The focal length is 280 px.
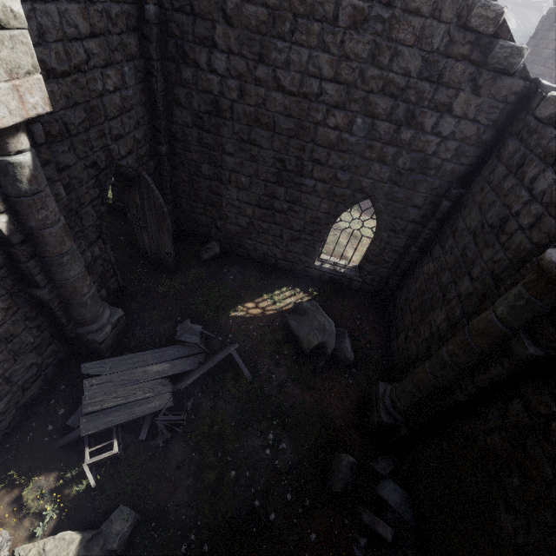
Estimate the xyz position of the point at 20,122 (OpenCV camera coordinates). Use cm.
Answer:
(-353, -212, 381)

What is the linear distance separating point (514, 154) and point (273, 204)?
19.9ft

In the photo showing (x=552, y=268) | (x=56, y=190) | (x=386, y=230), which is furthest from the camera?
(x=386, y=230)

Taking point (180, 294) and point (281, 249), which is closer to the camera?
point (180, 294)

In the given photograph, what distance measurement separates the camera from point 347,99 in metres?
6.71

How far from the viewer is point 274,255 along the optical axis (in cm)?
1046

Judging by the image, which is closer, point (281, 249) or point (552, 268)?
point (552, 268)

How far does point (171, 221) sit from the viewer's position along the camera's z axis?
32.9ft

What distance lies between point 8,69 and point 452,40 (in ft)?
25.0

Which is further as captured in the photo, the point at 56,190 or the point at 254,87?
the point at 254,87

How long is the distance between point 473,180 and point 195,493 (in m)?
9.94

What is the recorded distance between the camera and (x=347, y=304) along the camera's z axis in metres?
10.4

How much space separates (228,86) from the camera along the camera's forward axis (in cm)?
701

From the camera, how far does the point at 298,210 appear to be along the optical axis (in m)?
8.97

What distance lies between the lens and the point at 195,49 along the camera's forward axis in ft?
21.8

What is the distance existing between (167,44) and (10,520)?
10438 mm

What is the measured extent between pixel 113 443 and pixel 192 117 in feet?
27.4

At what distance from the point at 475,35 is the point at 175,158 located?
7.90 meters

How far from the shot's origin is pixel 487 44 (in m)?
5.68

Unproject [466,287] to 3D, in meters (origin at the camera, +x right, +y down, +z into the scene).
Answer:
(4.28, 0.21, 6.30)

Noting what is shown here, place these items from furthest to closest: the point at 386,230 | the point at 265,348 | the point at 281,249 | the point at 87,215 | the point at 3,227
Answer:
the point at 281,249 > the point at 386,230 > the point at 265,348 > the point at 87,215 > the point at 3,227

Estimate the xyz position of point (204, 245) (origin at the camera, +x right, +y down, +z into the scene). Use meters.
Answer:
(-2.73, -1.21, 10.34)

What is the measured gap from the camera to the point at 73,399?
656cm
